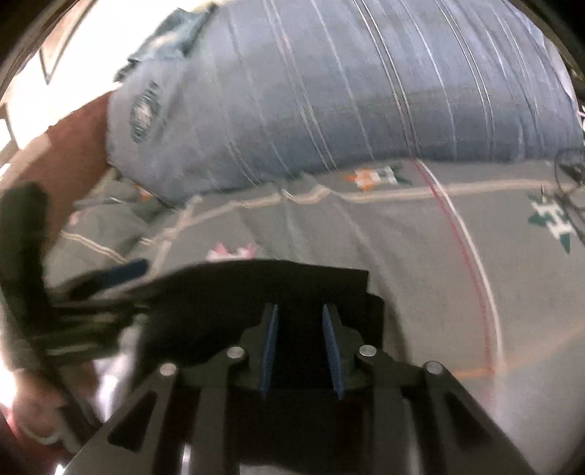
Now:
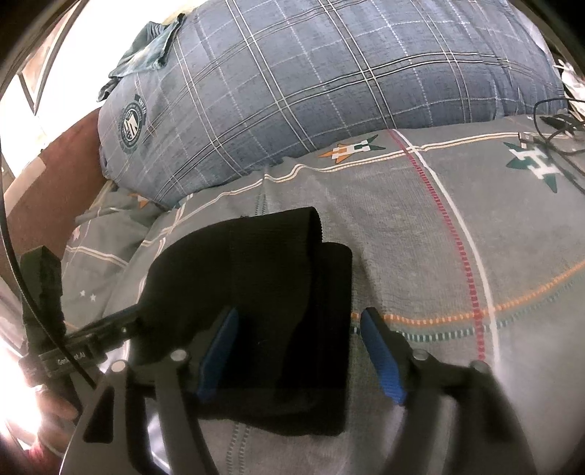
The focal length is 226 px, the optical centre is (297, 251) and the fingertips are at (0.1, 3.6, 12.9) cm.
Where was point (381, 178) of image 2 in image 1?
[410, 218]
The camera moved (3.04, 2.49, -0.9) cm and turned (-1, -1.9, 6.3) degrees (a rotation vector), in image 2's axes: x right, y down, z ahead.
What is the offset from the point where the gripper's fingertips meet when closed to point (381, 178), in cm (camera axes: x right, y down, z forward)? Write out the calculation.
Match in image 1: (410, 218)
Lens distortion: too large to triangulate
Depth ≈ 20.9 cm
Right of the camera ≈ 8.5 cm
Down from the camera ≈ -7.4 cm
Offset = (right, down, depth) - fingertips = (8.5, -7.4, 20.9) - (0.1, 3.6, 12.9) = (8.4, -11.0, 8.0) cm
Between the fingers? no
